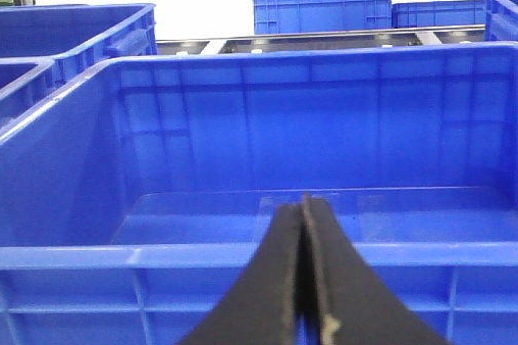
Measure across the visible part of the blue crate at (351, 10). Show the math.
Actual size ≈ 42.3 cm
Opposite edges: (254, 15), (391, 8)
Size in pixels = √((391 - 254)² + (15 - 8)²) = 137 px
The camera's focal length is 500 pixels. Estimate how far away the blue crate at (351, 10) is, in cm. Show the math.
Distance from the camera = focal length × actual size / size in pixels = 500 × 42.3 / 137 = 154.4 cm
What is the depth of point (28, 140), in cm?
36.9
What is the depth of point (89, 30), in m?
0.849
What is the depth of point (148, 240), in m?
0.493
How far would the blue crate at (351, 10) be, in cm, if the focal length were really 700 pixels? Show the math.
Distance from the camera = focal length × actual size / size in pixels = 700 × 42.3 / 137 = 216.1 cm
